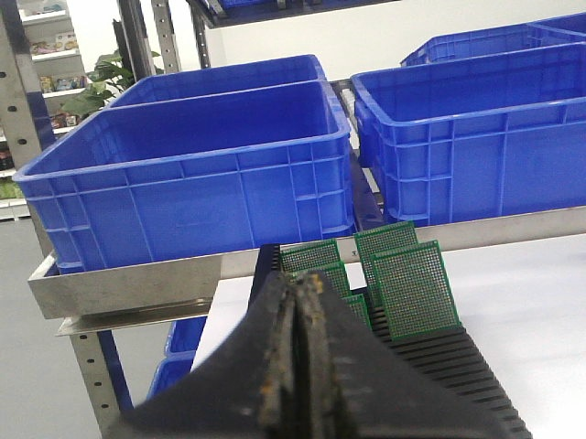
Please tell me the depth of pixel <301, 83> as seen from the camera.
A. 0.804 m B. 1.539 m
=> A
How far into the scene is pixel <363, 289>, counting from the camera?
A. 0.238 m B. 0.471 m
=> B
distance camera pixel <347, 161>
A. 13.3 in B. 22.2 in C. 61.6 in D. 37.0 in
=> B
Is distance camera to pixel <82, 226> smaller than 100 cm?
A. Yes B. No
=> A
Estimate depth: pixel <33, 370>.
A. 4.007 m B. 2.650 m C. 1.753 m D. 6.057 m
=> C
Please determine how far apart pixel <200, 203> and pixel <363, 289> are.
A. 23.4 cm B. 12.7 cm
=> A
